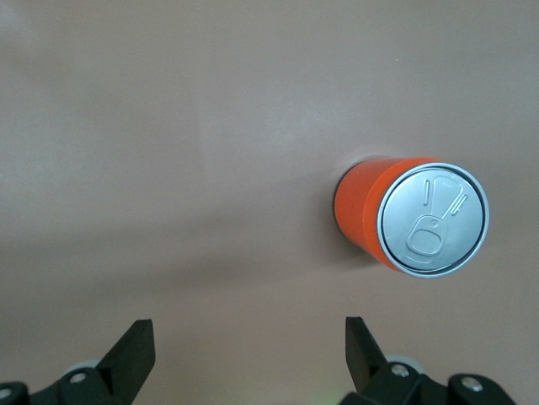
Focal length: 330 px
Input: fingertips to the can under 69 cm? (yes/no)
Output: yes
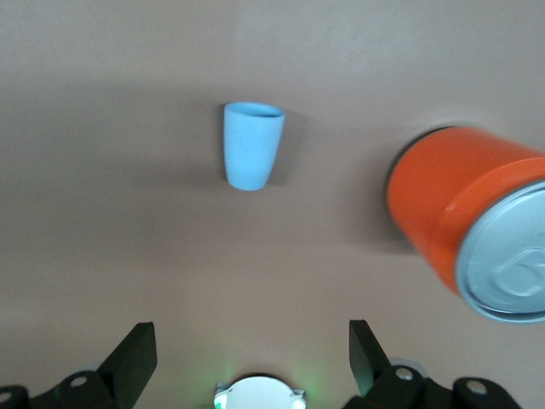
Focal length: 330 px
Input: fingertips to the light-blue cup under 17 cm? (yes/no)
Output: no
